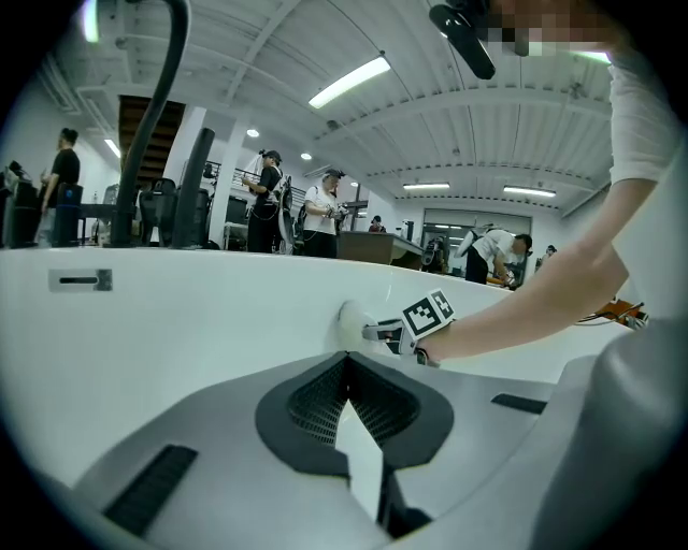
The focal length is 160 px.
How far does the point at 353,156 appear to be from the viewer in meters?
3.196

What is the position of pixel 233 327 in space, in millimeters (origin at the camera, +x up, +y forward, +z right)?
(-79, 215, -168)

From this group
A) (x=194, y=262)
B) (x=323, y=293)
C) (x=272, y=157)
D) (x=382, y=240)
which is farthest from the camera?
(x=272, y=157)

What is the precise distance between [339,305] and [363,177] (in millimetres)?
4543

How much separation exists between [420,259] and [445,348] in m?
1.450

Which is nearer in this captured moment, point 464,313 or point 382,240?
point 464,313

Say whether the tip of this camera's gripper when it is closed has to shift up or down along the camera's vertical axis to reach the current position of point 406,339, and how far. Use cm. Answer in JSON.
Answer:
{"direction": "down", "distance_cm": 6.5}

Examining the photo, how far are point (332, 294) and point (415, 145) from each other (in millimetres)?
3487

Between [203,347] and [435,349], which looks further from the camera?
[435,349]

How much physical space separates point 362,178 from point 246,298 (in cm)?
462.5

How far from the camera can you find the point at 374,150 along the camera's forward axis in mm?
2850

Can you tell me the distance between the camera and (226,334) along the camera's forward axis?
20.6cm

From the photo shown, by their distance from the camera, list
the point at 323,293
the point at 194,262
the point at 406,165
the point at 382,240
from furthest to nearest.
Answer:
1. the point at 406,165
2. the point at 382,240
3. the point at 323,293
4. the point at 194,262

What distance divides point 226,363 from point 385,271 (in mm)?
473

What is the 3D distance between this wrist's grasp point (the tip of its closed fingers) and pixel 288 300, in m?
0.207

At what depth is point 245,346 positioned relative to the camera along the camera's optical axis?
0.230 metres

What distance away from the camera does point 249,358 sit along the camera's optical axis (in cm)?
23.6

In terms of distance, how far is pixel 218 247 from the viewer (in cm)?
193.2

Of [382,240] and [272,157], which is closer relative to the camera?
[382,240]

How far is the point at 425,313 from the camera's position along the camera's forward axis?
0.824 ft

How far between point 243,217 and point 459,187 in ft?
16.658

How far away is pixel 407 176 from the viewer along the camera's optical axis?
11.692 feet

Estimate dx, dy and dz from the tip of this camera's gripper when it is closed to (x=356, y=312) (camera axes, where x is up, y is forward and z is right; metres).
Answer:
(-0.034, 0.271, 0.025)

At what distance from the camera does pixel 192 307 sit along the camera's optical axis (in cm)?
17.1

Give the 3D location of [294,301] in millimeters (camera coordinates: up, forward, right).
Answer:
(-48, 295, -92)

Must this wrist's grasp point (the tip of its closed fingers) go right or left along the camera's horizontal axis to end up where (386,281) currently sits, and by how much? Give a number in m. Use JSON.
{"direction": "right", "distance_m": 0.135}

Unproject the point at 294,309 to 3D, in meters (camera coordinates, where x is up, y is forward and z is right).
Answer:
(-0.065, 0.296, -0.092)
